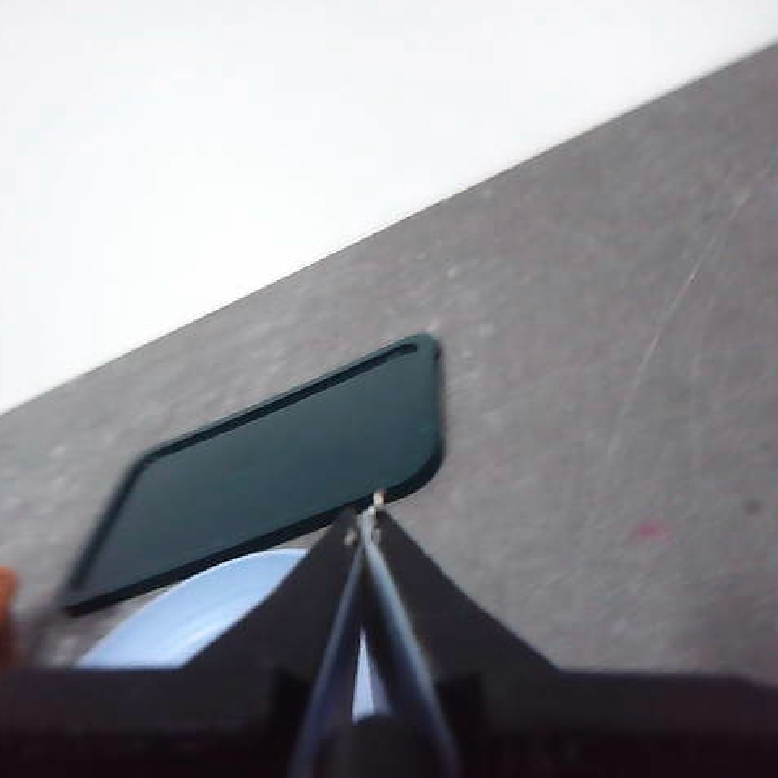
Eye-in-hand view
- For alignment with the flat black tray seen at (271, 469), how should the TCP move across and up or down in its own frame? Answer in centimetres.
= 6.0 to the left / 14.5 down
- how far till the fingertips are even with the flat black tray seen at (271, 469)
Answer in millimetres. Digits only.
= 311
